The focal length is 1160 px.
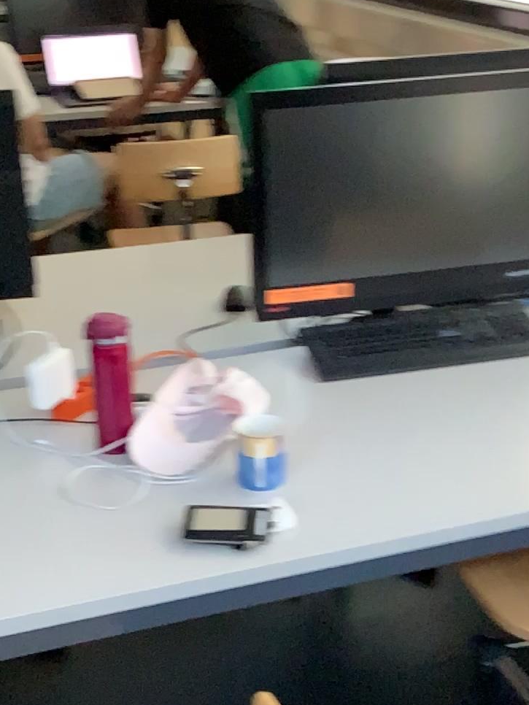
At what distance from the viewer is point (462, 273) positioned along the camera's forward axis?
2.23m

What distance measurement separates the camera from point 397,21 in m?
4.29

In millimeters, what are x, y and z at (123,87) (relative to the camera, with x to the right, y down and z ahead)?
(-482, -903, 4050)

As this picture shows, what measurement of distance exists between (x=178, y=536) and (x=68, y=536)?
15 centimetres

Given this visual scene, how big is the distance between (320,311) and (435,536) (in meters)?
0.66

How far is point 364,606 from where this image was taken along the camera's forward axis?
2597mm

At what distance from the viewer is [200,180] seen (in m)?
3.64

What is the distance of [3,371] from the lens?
2.01 m

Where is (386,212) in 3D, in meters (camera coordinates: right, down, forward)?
(0.21, -0.24, 2.06)

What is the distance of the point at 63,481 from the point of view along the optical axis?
1.71 meters

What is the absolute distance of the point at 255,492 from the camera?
63.5 inches

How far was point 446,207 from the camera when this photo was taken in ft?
6.84

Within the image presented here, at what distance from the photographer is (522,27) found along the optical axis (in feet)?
12.1

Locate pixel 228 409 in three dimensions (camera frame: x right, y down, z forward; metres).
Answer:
(-0.06, 0.09, 1.84)
